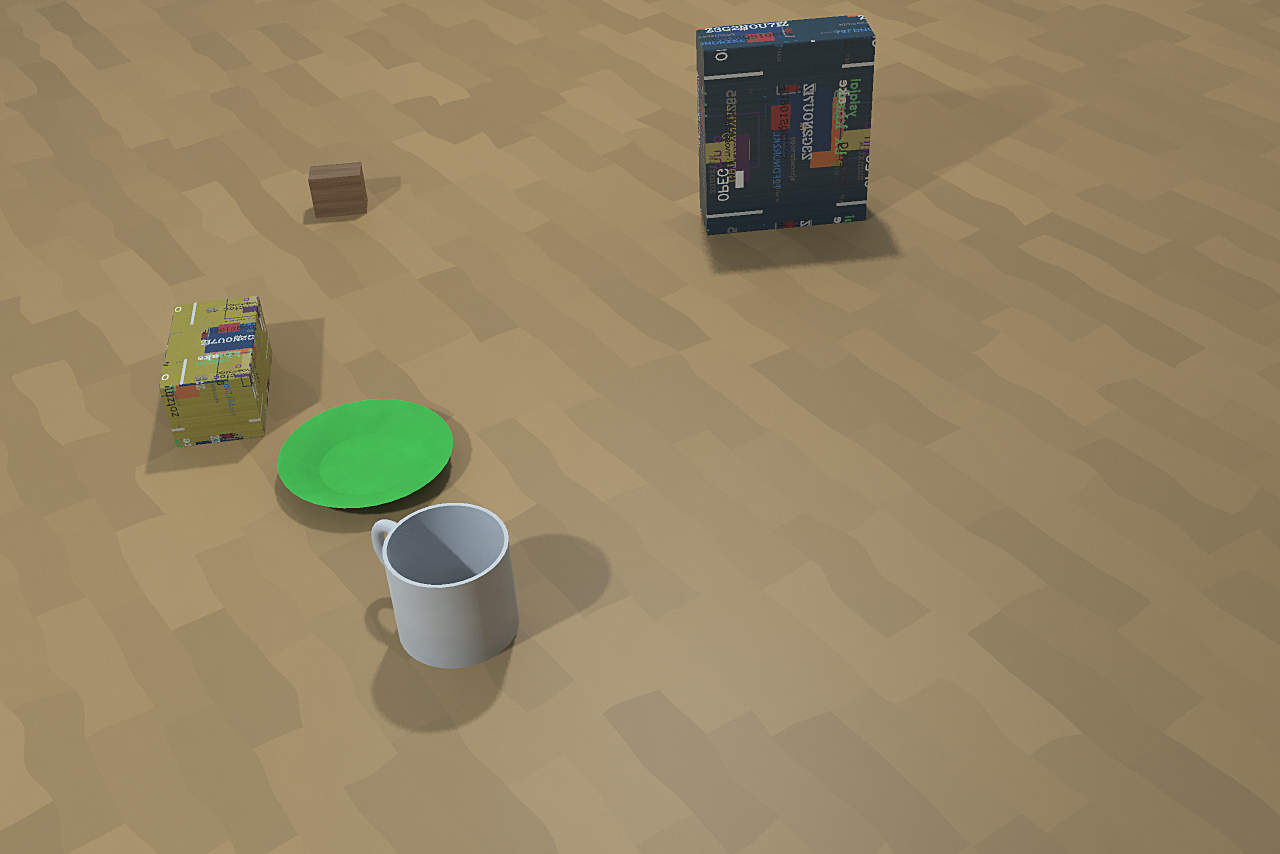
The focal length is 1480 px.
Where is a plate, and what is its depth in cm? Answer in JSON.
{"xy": [365, 453], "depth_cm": 128.1}
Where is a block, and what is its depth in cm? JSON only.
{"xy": [338, 190], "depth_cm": 160.5}
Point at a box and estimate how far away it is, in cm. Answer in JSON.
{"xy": [217, 371], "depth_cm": 128.1}
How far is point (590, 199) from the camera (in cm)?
162.8
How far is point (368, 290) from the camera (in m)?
1.50
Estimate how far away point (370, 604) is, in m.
1.14
